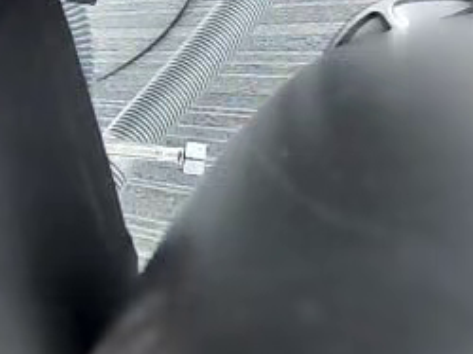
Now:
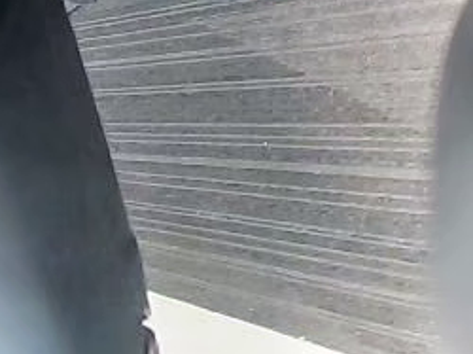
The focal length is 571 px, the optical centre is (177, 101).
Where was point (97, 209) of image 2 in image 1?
on the gripper
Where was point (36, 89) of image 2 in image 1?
on the gripper
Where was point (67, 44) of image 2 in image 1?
on the gripper
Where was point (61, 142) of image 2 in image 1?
on the gripper
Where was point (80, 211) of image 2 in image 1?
on the gripper
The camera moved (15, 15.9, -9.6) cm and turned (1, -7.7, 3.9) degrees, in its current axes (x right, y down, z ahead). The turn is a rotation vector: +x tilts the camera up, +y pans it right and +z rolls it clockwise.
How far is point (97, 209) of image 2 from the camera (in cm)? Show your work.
In image 1: it moves with the camera, so can't triangulate
Depth by eye ≈ 6.8 cm
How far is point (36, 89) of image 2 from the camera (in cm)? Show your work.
In image 1: it moves with the camera, so can't triangulate
Depth by eye ≈ 6.1 cm
